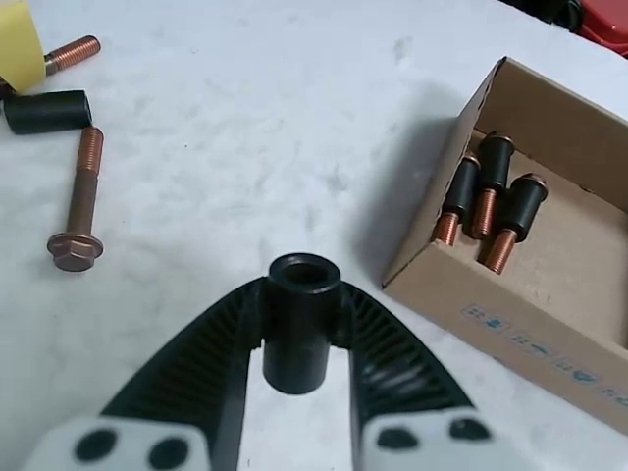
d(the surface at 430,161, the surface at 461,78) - 89 mm
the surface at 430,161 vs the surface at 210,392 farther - the surface at 430,161
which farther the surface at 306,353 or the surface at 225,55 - the surface at 225,55
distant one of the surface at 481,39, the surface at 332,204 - the surface at 481,39
